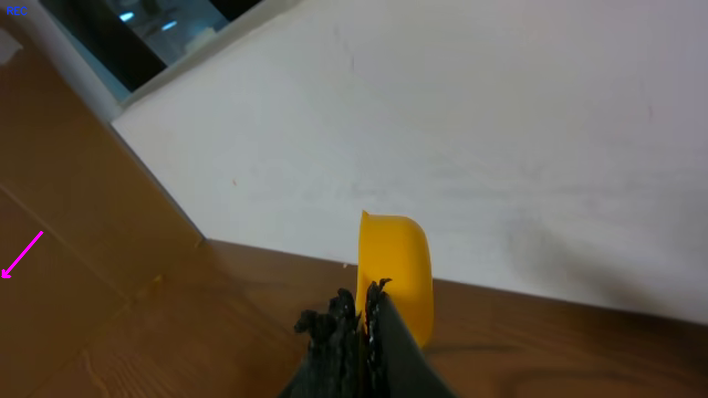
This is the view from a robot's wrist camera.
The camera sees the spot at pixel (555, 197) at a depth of 298 mm.
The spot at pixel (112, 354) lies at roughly 675 mm from the camera.
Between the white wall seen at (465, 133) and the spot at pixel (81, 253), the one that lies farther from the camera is the spot at pixel (81, 253).
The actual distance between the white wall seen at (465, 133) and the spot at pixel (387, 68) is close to 88 mm.
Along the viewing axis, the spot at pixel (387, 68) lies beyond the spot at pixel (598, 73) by 83 mm.
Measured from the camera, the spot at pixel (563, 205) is 299 mm away.
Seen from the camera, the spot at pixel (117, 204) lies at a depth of 796 mm.
